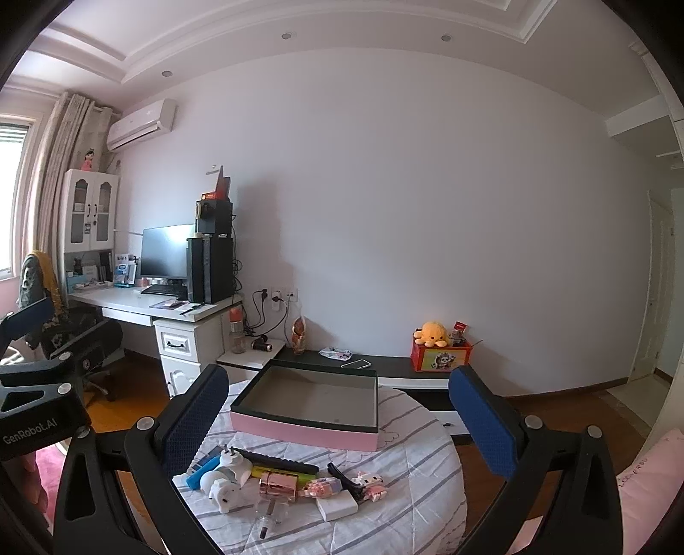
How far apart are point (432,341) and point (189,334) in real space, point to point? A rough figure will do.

1.3 metres

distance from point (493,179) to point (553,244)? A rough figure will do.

0.6 metres

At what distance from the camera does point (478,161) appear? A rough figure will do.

1.3 metres

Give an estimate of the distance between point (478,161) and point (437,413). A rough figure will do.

1.5 metres

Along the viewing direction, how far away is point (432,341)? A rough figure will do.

1.3 metres

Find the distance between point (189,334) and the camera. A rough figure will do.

1.1 metres

